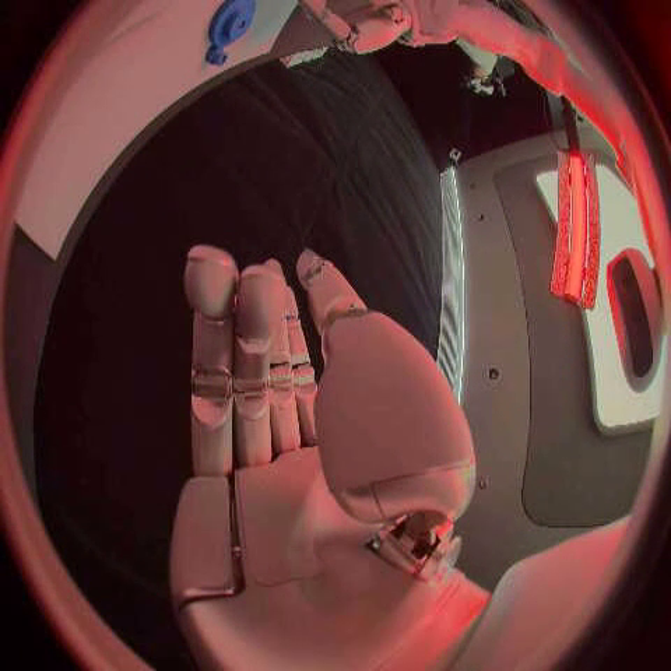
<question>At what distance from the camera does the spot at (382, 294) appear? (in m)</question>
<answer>roughly 1.006 metres</answer>
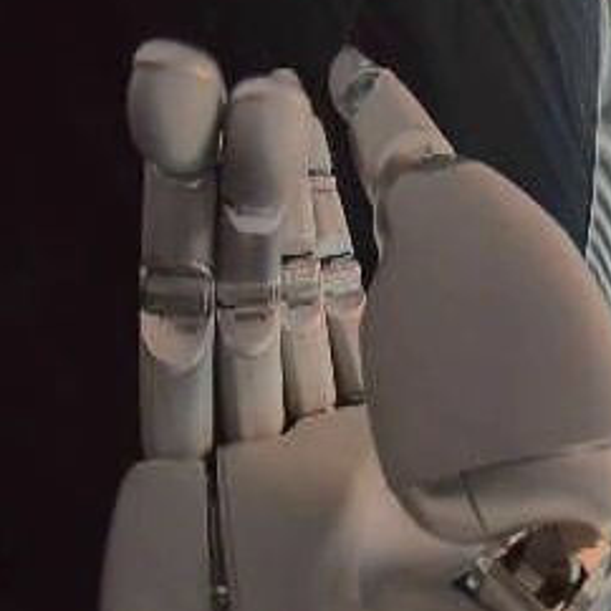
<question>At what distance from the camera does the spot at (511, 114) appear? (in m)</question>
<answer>roughly 0.858 metres</answer>
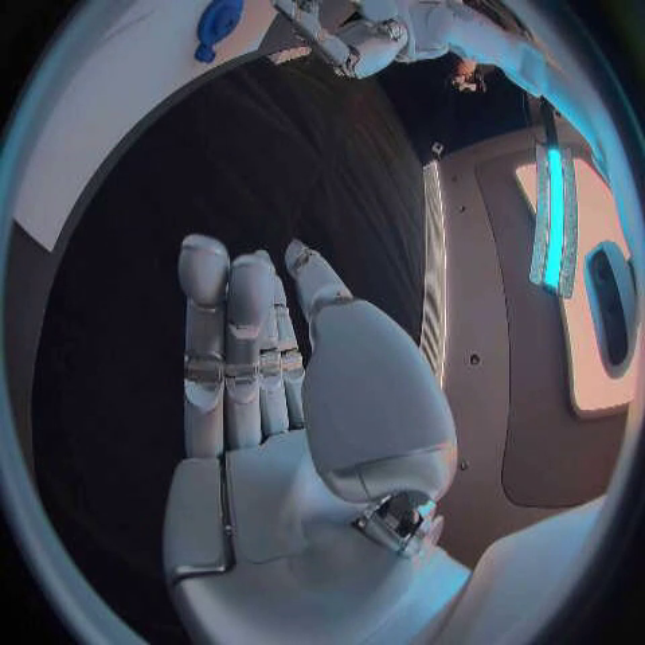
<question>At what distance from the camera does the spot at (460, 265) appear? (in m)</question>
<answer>roughly 1.516 metres</answer>
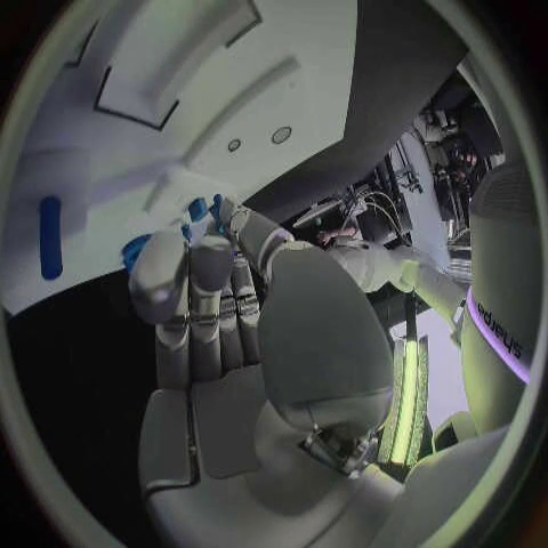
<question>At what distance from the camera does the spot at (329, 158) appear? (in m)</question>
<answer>roughly 0.259 metres</answer>
